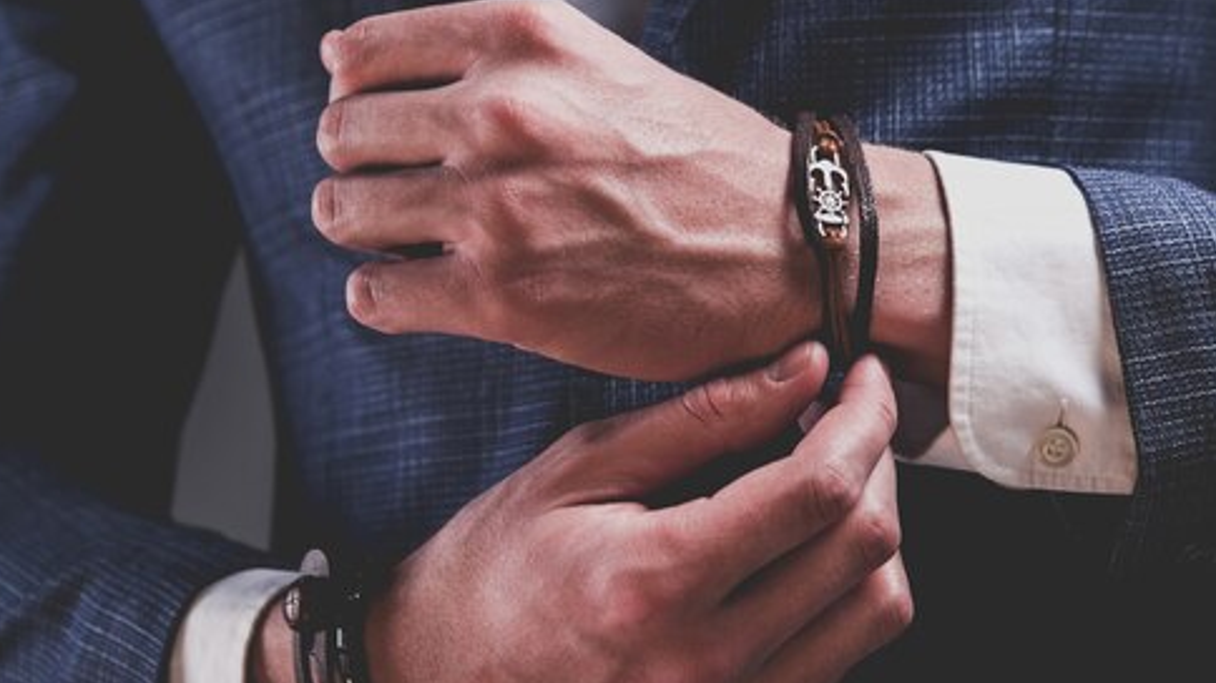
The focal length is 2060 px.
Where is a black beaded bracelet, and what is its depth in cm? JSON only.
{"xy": [340, 674], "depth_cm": 58.5}
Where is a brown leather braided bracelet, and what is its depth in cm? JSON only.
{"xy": [832, 224], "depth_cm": 52.1}
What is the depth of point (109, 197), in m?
0.710
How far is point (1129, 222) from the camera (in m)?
0.534
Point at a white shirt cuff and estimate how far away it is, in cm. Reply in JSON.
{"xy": [1028, 337], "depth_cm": 53.3}
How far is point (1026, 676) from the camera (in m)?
0.604
